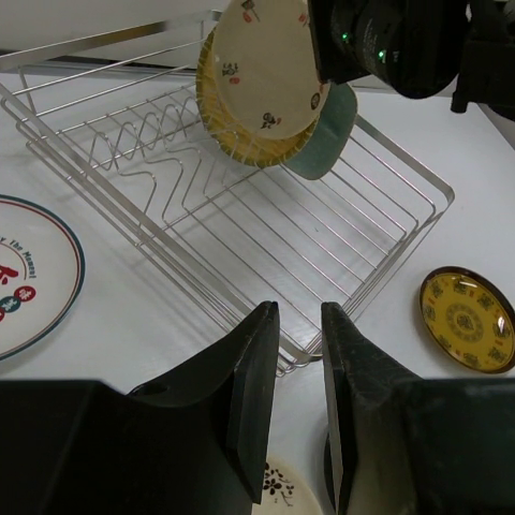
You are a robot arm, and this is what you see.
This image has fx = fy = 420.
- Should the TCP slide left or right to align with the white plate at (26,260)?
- Left
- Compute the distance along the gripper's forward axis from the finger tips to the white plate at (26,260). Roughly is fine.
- Roughly 7 inches
